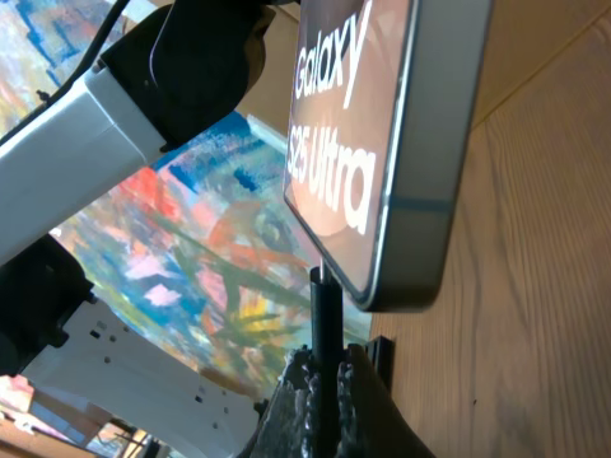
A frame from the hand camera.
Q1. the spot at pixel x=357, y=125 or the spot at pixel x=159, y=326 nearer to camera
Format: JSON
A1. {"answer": "spot at pixel x=357, y=125"}

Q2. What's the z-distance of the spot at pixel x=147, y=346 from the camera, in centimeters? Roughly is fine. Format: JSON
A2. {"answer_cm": 37}

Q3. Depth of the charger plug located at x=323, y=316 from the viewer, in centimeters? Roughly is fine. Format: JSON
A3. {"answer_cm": 9}

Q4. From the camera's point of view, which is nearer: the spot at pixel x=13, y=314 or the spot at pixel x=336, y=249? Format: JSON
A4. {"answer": "spot at pixel x=336, y=249"}

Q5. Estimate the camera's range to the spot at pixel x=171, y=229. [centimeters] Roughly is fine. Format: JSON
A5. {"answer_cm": 112}

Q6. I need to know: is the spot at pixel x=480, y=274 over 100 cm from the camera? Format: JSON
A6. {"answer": false}

